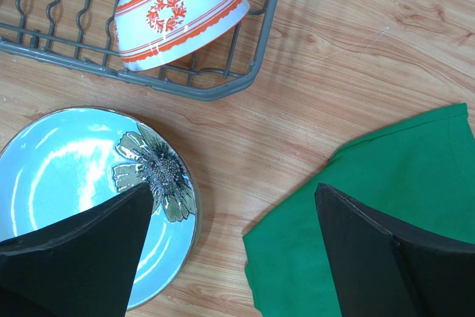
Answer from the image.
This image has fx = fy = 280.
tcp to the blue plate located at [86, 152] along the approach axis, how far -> I'd say 10.0 centimeters.
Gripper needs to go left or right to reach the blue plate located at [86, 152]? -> Left!
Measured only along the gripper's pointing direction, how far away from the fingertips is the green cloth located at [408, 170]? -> Something like 9.6 centimeters.
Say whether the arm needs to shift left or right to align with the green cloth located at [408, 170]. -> Right, that's it.
